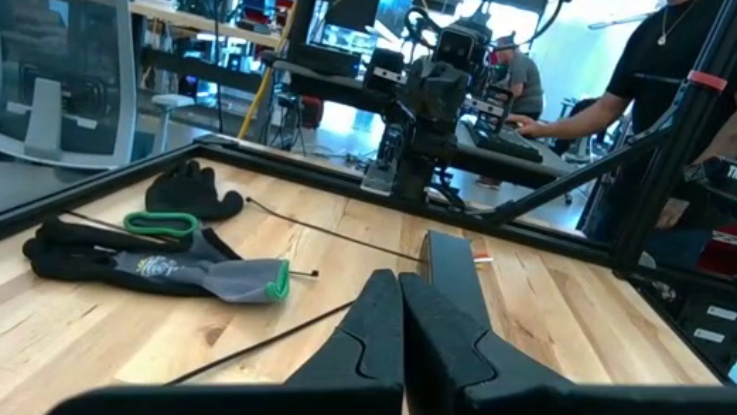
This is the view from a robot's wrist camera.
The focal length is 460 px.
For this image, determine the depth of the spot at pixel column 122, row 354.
roughly 30.2 cm

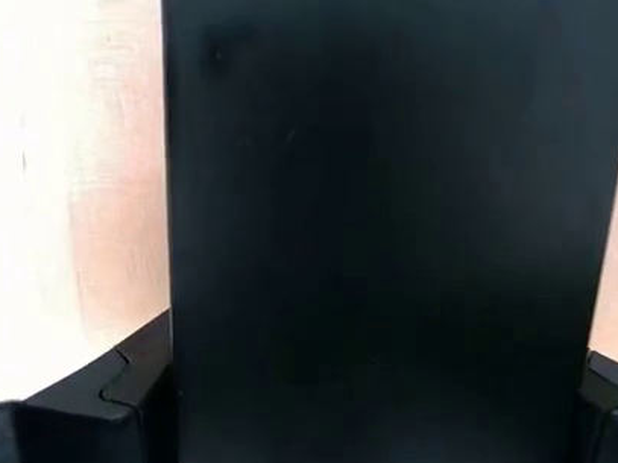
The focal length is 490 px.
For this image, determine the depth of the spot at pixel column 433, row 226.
roughly 6.0 cm

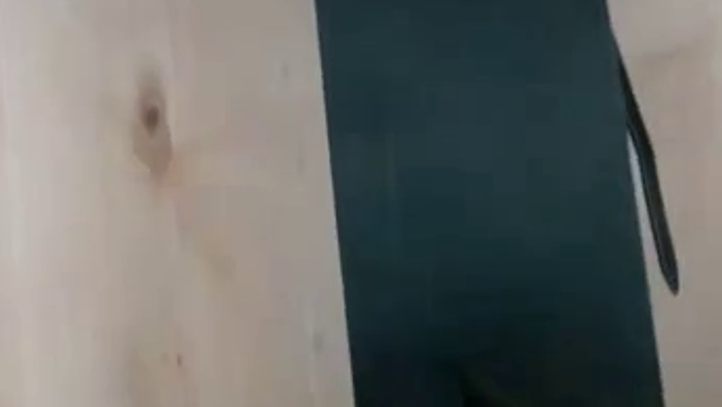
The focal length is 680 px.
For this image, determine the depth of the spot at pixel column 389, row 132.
roughly 16.4 cm

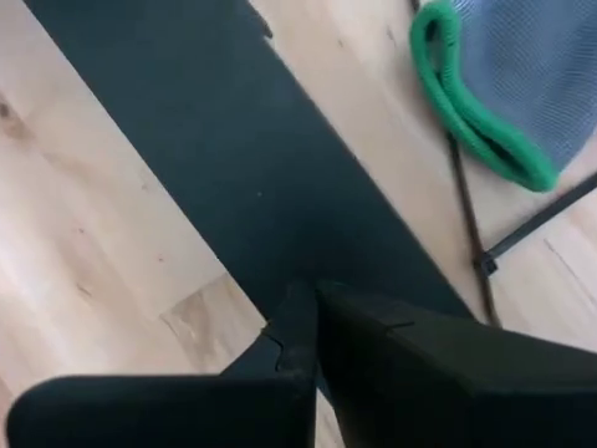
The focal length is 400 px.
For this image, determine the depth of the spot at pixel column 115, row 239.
roughly 17.0 cm

